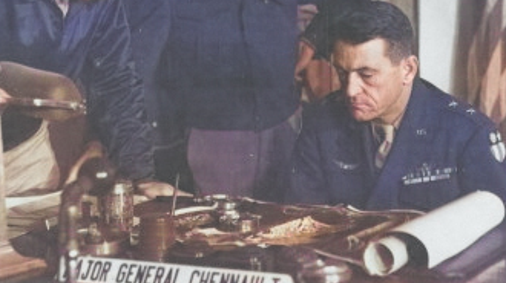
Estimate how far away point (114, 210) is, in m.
2.307
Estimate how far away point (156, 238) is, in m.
2.188
